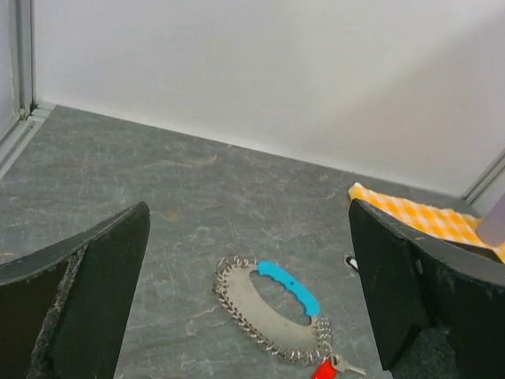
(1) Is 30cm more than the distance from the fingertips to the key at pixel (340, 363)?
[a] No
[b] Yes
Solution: [a] No
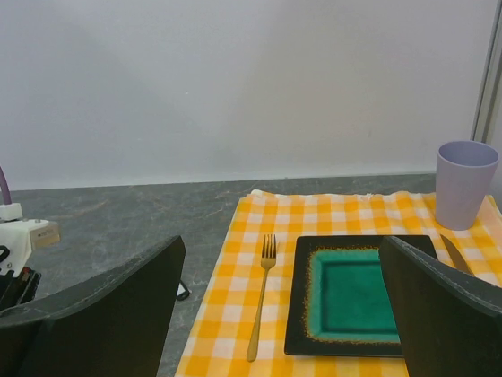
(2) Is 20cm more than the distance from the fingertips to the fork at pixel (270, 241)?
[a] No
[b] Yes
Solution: [a] No
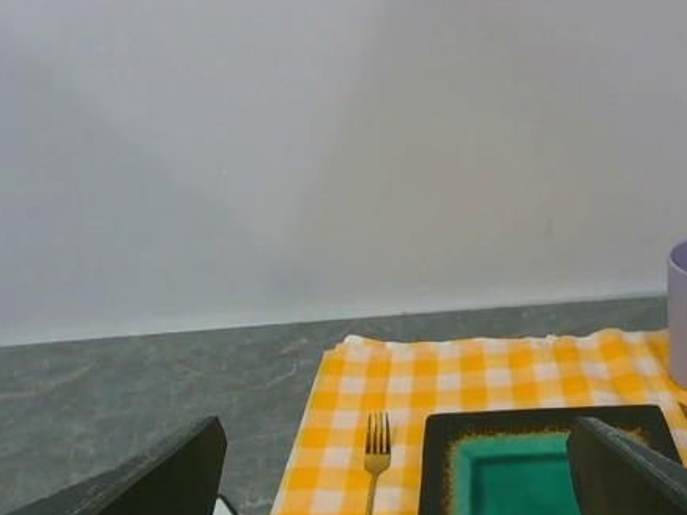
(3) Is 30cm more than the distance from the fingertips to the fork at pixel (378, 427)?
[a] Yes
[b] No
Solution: [b] No
